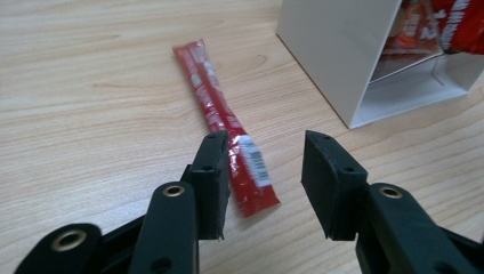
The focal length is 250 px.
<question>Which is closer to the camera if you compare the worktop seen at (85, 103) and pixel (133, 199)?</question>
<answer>Pixel (133, 199).</answer>
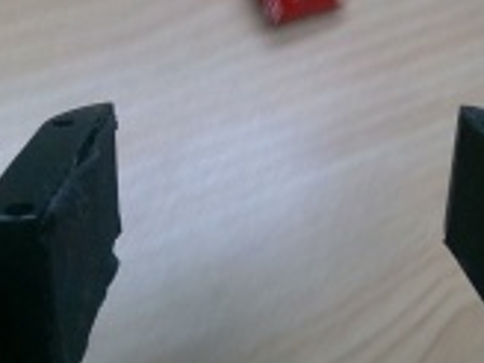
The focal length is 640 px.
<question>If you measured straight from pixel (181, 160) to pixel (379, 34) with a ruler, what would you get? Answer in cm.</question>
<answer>Around 7.2 cm.</answer>
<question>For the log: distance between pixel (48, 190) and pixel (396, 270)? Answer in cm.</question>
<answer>Around 9.9 cm.</answer>
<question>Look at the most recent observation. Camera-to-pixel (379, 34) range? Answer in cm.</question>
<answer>Around 18.5 cm.</answer>
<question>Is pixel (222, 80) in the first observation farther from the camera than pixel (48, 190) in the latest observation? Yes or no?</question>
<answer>Yes.</answer>
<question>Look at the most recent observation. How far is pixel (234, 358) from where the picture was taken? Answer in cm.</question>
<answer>Around 13.8 cm.</answer>
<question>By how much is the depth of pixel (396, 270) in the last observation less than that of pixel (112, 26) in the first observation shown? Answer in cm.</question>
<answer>7.1 cm.</answer>
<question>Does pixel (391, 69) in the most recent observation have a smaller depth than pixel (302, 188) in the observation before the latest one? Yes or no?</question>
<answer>No.</answer>
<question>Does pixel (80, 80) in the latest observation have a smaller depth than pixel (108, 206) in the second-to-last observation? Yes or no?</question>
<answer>No.</answer>
